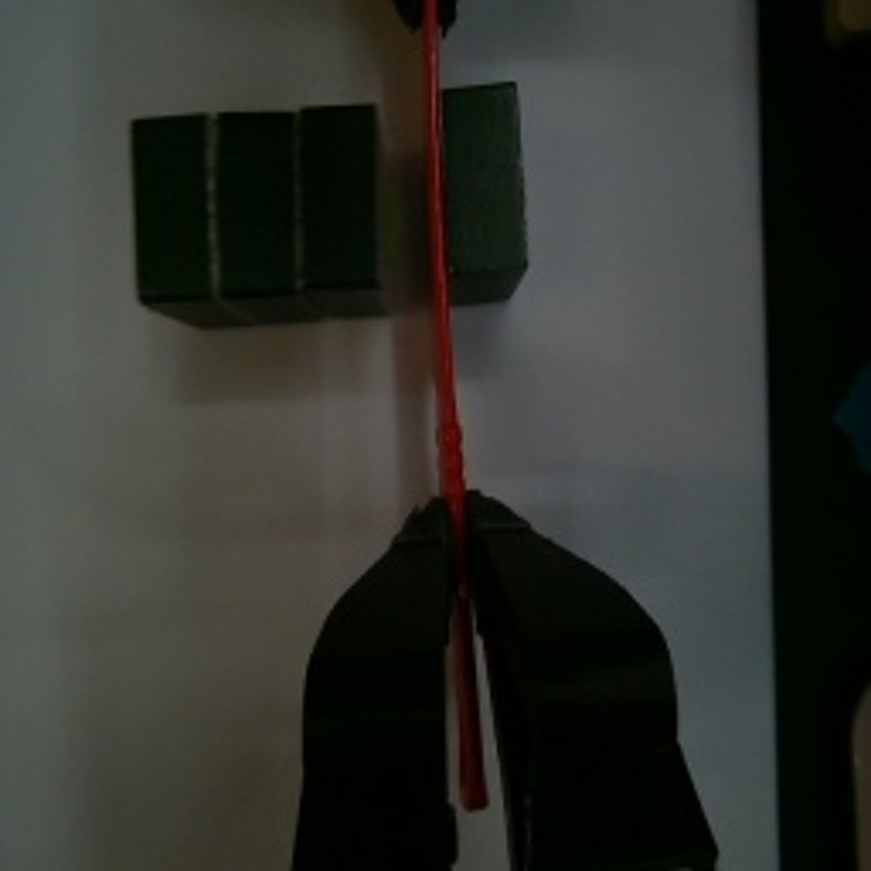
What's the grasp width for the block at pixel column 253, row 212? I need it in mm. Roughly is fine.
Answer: 15 millimeters
